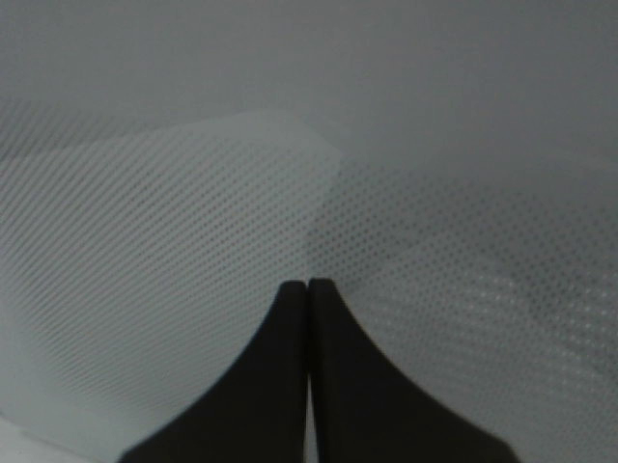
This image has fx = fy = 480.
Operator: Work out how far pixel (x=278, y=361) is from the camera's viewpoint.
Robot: 0.082 m
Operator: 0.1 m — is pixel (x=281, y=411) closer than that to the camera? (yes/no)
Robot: yes
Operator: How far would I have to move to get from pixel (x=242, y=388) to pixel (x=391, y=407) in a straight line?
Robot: 0.023 m
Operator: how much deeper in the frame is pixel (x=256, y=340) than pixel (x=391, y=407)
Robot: 0.022 m
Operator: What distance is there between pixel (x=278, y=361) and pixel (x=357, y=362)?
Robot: 0.013 m
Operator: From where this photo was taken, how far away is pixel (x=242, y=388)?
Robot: 0.074 m
